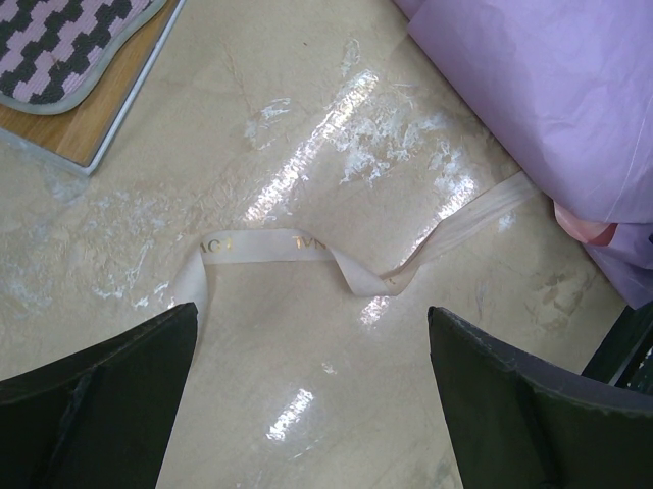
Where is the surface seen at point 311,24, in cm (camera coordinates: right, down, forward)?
(-1.7, -17.7, 31.3)

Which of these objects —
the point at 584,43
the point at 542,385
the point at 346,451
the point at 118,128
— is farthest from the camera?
the point at 346,451

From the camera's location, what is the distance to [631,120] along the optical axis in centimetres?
27.2

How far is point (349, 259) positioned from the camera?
0.29 meters

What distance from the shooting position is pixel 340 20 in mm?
316

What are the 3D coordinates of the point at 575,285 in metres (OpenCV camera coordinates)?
(0.214, 0.033, 0.347)

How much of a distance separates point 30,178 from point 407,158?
280mm

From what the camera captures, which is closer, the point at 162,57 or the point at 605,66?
the point at 605,66

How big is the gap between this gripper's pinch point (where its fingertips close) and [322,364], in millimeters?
175

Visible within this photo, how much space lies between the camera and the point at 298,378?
0.31 meters

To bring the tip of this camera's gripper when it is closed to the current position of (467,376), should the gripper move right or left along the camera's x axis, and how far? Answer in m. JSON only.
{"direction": "right", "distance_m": 0.044}

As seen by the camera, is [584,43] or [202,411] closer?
[584,43]

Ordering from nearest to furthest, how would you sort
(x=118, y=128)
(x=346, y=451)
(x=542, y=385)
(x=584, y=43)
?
(x=542, y=385)
(x=584, y=43)
(x=118, y=128)
(x=346, y=451)

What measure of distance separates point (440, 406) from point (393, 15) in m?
0.32

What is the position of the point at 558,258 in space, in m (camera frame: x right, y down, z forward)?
(0.197, 0.009, 0.344)

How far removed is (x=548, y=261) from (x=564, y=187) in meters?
0.08

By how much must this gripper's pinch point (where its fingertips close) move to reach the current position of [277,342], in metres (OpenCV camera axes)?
(-0.035, 0.048, 0.156)

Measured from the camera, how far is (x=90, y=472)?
0.08 metres

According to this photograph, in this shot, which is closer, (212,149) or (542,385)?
(542,385)

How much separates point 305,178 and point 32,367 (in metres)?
0.24

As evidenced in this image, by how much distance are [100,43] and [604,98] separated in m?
0.34

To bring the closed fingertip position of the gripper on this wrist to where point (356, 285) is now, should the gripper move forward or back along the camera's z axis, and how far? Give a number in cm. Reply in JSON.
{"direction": "forward", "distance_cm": 14.3}

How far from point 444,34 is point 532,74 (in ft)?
0.21

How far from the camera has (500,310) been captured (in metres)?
0.34

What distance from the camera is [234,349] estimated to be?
30.0 cm

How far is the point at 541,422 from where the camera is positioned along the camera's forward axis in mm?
70

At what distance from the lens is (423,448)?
323 millimetres
